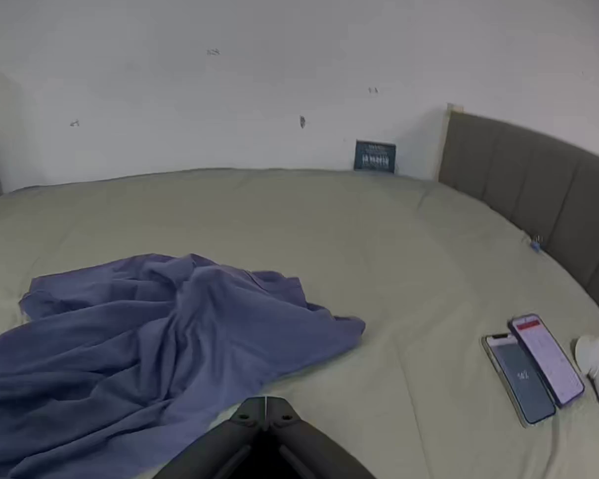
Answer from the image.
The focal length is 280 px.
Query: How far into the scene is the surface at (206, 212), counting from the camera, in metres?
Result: 0.630
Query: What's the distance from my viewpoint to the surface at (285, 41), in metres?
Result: 0.902
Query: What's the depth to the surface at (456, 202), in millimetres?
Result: 787
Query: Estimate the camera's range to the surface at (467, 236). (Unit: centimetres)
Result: 59.0
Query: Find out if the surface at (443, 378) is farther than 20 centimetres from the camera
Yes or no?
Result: yes
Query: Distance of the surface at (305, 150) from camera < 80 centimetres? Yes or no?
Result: no
